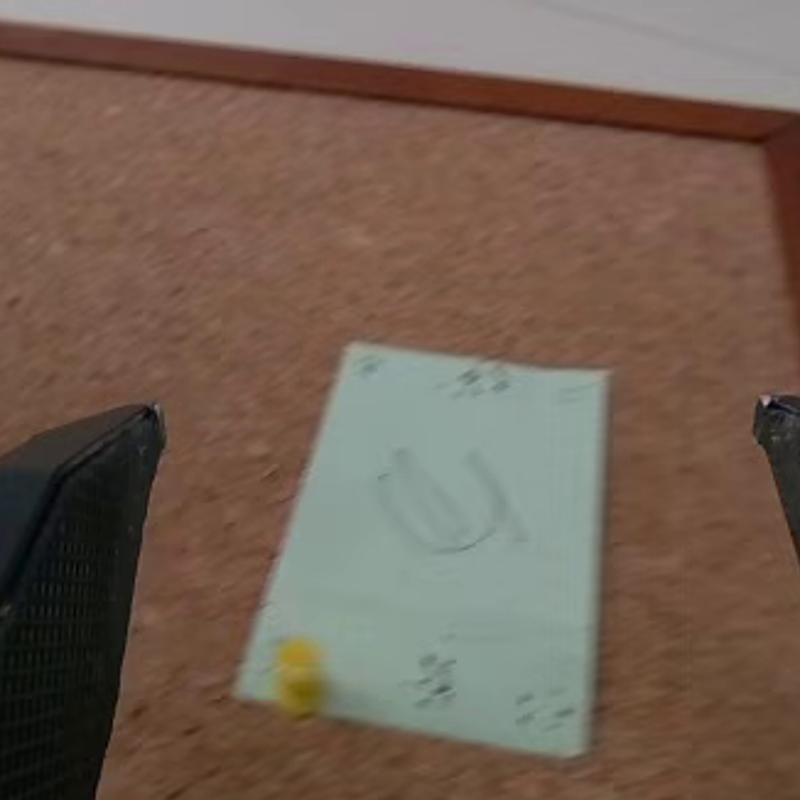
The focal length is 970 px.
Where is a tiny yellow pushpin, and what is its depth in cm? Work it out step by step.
Position in the image: (298, 666)
Opposite edges: (299, 639), (299, 717)
Size in the image = 717 − 639 = 78 px
True size ≈ 1.1 cm
Depth = focal length × true size ÷ size in the image = 970 × 1.1 ÷ 78 = 13.7 cm
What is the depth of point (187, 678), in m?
0.142
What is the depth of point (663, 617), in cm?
15.2
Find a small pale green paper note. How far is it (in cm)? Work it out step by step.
Position in the image: (440, 555)
Opposite edges: (288, 530), (597, 565)
Size in the image = √((597 − 288)² + (565 − 530)²) = 311 px
True size ≈ 5.1 cm
Depth = focal length × true size ÷ size in the image = 970 × 5.1 ÷ 311 = 15.9 cm
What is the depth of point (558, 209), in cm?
22.8
